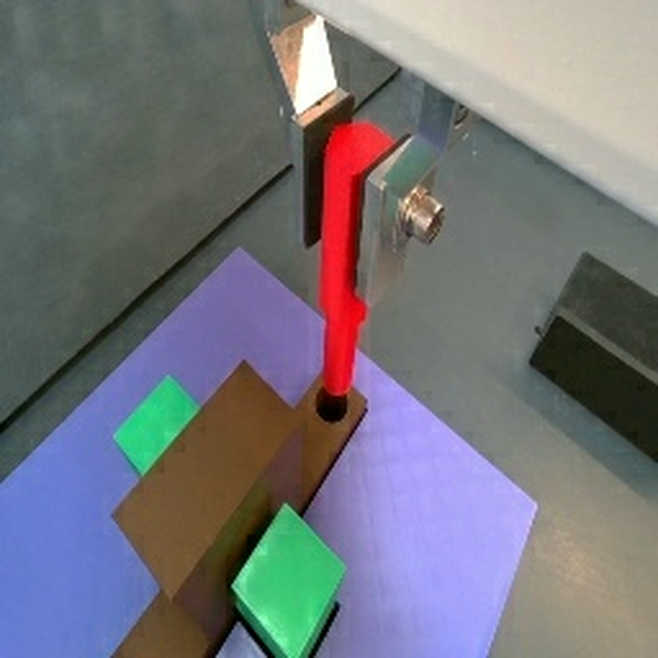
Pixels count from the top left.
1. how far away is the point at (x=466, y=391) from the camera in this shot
0.312 m
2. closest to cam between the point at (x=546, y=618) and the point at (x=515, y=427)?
The point at (x=546, y=618)
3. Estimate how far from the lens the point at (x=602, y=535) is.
0.266 m
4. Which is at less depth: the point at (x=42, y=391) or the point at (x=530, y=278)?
The point at (x=42, y=391)
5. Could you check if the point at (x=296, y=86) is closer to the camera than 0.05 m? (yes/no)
No
